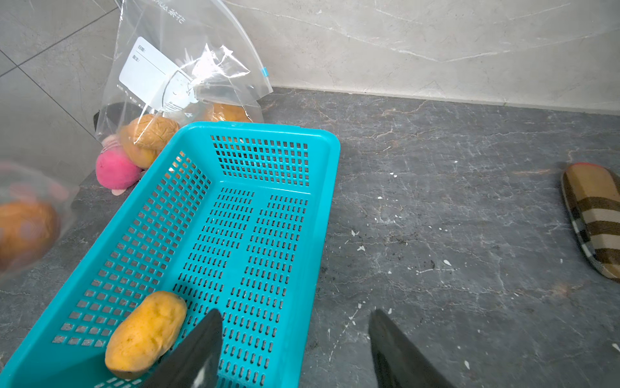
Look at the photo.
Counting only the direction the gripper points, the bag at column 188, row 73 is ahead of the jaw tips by 31.1 cm.
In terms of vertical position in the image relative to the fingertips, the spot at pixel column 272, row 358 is further down.
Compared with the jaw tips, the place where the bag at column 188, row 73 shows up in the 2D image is higher.
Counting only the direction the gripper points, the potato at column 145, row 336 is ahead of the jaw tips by 8.6 cm.
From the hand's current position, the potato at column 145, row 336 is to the left.
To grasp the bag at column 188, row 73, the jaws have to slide left.
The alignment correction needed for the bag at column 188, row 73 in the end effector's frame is 17.2 cm left and 9.4 cm up.
